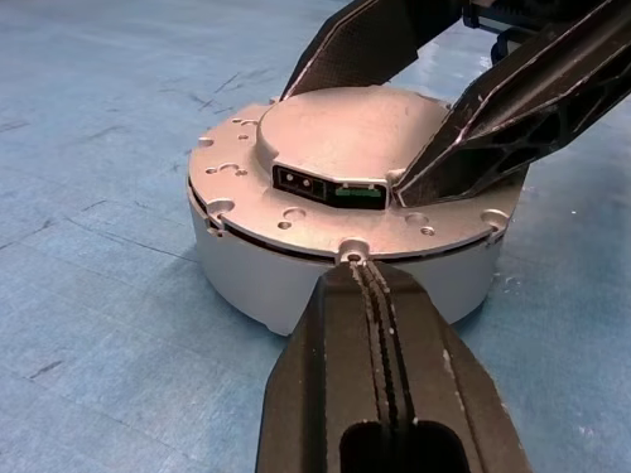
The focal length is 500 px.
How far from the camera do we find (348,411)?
0.193ft

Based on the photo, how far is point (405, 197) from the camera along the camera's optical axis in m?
0.11

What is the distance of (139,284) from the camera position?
0.448 ft

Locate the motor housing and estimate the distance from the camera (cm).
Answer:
(282, 293), 11.3 cm

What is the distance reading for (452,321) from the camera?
0.12 metres

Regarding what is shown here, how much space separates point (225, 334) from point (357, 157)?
0.05 metres

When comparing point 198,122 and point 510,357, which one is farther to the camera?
point 198,122

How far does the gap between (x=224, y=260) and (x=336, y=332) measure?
2.19 inches

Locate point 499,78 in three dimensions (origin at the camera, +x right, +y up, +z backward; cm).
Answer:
(4.0, 3.4, -10.7)

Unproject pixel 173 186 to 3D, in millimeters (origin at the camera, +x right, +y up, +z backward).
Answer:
(-52, 18, -182)

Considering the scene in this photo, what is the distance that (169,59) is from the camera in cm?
30.4

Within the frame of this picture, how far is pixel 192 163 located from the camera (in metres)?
0.14

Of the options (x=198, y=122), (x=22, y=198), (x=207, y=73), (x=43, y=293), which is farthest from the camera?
(x=207, y=73)

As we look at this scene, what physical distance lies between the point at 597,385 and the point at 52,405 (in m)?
0.12

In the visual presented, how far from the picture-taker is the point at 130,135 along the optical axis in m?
0.21

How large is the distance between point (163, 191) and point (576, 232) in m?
0.15

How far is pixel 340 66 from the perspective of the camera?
0.15 m

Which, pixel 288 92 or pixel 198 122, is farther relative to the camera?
pixel 198 122
